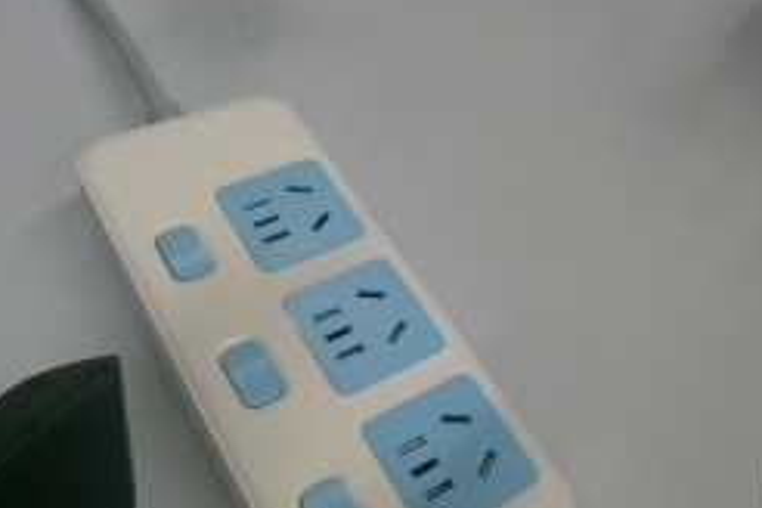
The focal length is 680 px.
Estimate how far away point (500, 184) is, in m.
0.257
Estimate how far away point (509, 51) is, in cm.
29.9
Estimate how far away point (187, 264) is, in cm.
18.5
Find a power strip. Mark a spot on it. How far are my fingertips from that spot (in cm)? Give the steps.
Where the fingertips would meet: at (447, 379), depth: about 11.4 cm
Power strip: at (398, 484), depth: about 16.1 cm
Forward = object depth - fingertip depth = 16.1 - 11.4 = 4.7 cm
Right of the fingertips: about -0.8 cm
Down from the fingertips: about 2.8 cm
Total distance = sqrt(forward^2 + right^2 + down^2) = sqrt(4.7^2 + (-0.8)^2 + 2.8^2) = 5.5 cm
